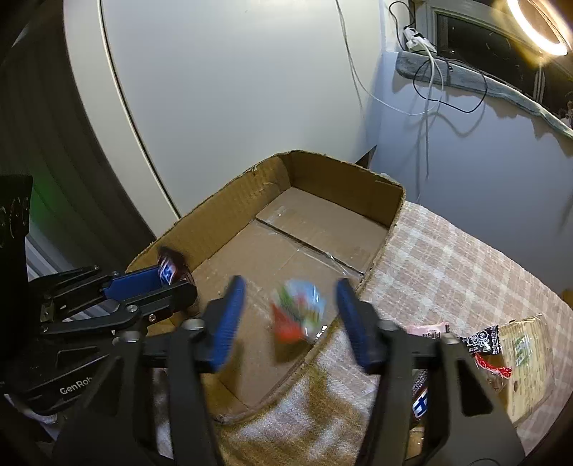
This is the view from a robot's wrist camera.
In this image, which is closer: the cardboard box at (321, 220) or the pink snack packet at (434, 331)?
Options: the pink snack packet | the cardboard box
the pink snack packet
